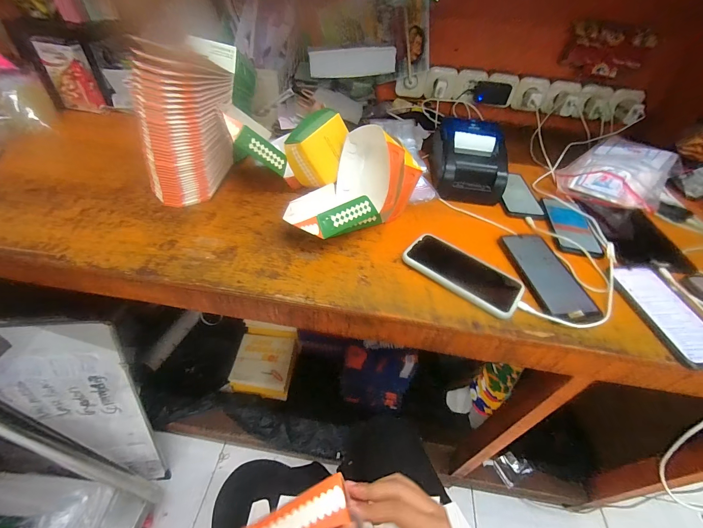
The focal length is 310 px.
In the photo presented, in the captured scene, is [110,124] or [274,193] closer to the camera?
[274,193]

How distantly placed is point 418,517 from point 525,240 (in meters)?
0.45

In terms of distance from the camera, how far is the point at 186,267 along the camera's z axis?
0.45 meters

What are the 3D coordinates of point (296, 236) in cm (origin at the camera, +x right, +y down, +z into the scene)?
(-9.1, -4.5, 51.4)

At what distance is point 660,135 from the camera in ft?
2.67

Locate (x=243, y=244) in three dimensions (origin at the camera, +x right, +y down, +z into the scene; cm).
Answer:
(-16.9, -3.1, 48.8)

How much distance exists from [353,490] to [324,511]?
0.04 m

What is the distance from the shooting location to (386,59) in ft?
2.63

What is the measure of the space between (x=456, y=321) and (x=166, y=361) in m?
1.05

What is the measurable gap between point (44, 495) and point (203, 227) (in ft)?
2.40

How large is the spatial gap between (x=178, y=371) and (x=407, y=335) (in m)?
0.97

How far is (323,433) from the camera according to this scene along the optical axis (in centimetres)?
96.5

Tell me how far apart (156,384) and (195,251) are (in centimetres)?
81.0

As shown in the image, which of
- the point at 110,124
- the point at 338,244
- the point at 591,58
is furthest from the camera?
the point at 591,58

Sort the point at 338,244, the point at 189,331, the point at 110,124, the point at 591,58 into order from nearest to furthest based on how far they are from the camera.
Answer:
the point at 338,244, the point at 110,124, the point at 591,58, the point at 189,331

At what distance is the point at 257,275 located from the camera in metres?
0.44

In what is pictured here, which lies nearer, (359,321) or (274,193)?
(359,321)

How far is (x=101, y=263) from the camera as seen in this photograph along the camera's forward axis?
438 millimetres

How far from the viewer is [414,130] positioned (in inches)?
30.07

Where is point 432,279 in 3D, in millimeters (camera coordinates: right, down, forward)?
(121, 23, 462)

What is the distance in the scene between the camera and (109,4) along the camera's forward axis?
2.677 ft

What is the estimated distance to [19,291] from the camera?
2.436 feet
